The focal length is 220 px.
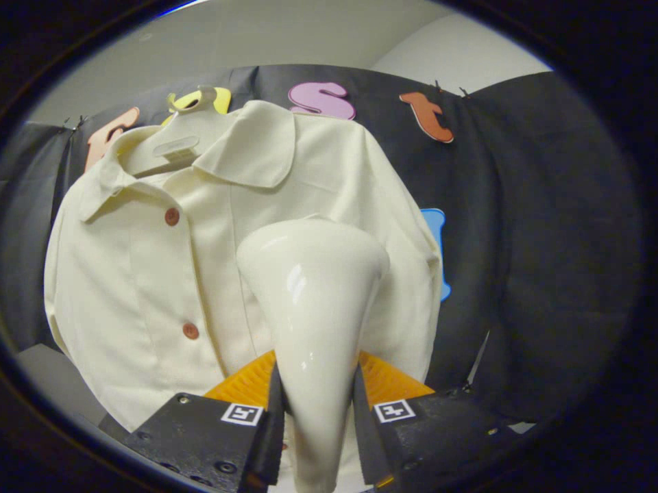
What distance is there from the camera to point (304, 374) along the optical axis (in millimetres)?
94

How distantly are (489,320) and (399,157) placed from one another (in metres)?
0.69

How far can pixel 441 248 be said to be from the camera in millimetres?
558

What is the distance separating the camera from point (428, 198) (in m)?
0.57

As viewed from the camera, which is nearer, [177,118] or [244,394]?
[244,394]

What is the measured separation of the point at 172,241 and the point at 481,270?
2.379 feet

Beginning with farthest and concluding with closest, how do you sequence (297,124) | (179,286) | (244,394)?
(297,124)
(179,286)
(244,394)

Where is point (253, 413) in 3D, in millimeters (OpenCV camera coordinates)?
(-27, 71, 56)

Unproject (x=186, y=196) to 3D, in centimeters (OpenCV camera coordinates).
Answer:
(-10.5, -4.4, 13.8)

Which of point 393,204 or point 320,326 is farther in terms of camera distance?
point 393,204

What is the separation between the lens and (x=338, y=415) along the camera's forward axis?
8.5 cm

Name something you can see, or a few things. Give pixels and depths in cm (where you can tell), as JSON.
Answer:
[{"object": "glossy cream garment steamer", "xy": [314, 287]}, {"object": "cream collared shirt", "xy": [149, 259], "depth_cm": 12.4}, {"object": "dark cloth wall", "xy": [526, 240]}, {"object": "pale hanger", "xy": [177, 141]}]

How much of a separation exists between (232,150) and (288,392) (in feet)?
0.62

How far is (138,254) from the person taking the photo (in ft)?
0.40

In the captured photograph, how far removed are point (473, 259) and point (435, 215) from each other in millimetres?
200

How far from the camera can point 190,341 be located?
0.402 feet

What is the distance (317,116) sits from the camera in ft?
0.62

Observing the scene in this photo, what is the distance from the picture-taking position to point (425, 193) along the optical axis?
56.6 cm
